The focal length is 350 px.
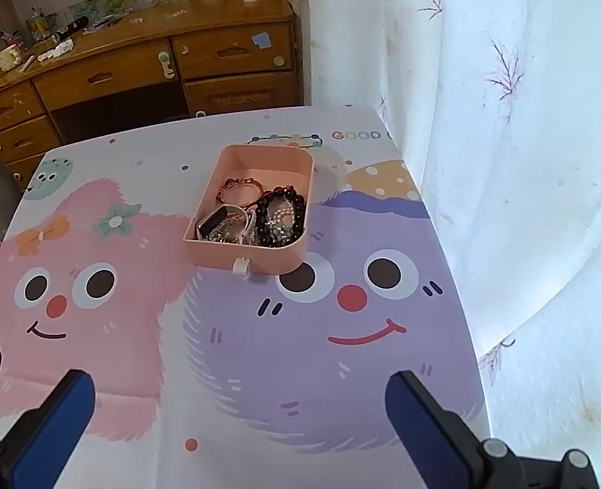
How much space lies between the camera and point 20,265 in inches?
15.86

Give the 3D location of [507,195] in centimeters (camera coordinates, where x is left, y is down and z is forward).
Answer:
(-18.5, -4.6, 27.0)

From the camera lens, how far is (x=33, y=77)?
0.779 meters

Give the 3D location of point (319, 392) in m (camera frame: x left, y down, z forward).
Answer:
(-0.022, 0.142, 0.318)

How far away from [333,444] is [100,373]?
25.8 cm

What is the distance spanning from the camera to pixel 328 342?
0.350 m

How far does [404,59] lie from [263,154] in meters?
0.245

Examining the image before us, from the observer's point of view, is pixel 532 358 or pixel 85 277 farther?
pixel 85 277

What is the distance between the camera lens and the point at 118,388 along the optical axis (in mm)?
309

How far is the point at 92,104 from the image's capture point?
1.092m

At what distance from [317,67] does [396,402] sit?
2.181 ft

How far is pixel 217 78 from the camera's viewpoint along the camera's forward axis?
3.093 feet

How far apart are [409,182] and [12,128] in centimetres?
128.9

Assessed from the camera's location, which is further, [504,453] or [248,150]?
[248,150]

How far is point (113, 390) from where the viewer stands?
30.7 centimetres

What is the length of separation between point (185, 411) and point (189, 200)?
11.29 inches

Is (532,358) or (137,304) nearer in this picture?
(532,358)

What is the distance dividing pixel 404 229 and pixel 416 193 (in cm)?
7.4

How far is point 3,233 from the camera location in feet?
3.671

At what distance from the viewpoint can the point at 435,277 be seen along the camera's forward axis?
399 millimetres

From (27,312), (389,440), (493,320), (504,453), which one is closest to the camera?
(504,453)

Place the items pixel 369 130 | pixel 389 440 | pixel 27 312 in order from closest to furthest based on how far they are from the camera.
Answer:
pixel 389 440 → pixel 27 312 → pixel 369 130

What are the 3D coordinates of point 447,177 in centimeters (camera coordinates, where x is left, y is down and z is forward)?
(-17.1, -7.8, 37.3)
